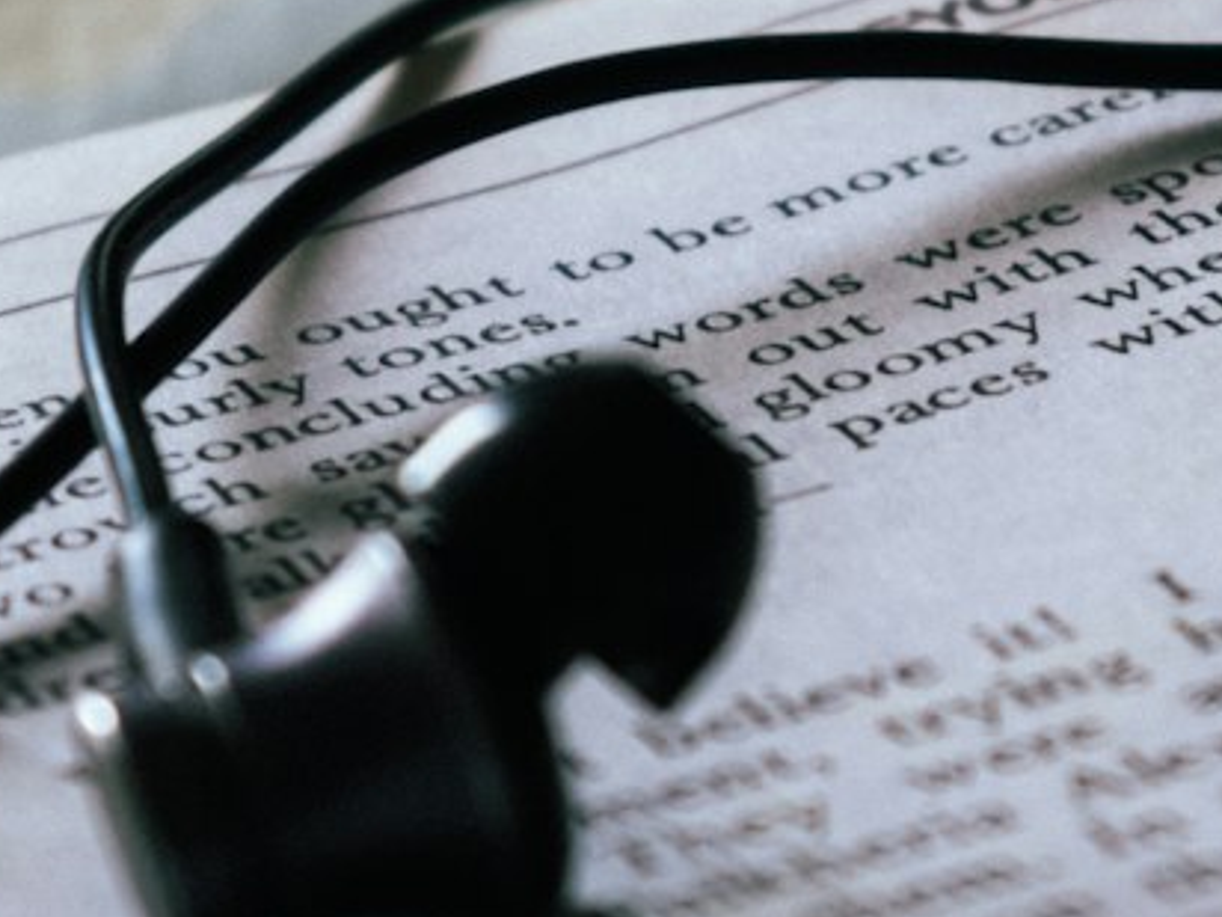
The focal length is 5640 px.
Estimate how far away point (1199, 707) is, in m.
0.174
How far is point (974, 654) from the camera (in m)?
0.176
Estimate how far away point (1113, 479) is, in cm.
18.4
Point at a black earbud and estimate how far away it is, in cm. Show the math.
Position in the image: (413, 678)
Edge pixels: (140, 891), (719, 440)
Size in the image = sqrt((719 - 140)**2 + (891 - 440)**2) = 734 px
Actual size ~ 2.1 cm
Depth = focal length * actual size / size in the image = 5640 * 2.1 / 734 = 16.1 cm
